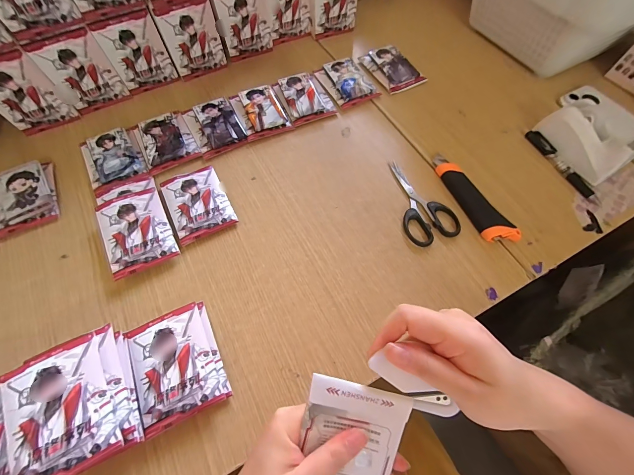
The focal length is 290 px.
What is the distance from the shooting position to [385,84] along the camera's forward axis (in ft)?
1.571

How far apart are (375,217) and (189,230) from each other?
233 mm

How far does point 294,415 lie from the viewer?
0.213 meters

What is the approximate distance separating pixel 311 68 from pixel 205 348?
484 mm

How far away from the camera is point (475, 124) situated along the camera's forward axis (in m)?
0.450

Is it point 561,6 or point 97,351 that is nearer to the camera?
point 97,351

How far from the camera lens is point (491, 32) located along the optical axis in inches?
20.77

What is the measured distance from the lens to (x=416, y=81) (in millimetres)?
484

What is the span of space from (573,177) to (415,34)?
39.5 cm

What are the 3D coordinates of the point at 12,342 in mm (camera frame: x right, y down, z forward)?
(-329, 114, 316)

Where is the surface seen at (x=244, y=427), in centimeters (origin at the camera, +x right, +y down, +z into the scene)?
(-6.9, 18.2, 28.0)

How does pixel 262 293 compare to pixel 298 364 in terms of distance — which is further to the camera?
pixel 262 293

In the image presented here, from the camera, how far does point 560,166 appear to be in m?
0.408

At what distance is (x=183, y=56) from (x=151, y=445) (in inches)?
20.57

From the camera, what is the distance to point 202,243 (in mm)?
362

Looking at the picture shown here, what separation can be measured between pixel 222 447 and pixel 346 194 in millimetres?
309

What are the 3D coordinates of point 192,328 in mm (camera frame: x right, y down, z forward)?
(-128, 94, 301)

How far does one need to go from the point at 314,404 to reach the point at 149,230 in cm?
27.6

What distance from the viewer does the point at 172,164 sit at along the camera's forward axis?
41.0cm

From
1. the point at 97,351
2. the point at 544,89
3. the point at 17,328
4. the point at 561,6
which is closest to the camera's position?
the point at 97,351

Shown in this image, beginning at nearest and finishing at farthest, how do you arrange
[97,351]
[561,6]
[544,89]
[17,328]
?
[97,351]
[17,328]
[561,6]
[544,89]

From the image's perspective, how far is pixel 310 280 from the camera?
0.341 m

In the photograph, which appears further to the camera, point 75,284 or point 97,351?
point 75,284
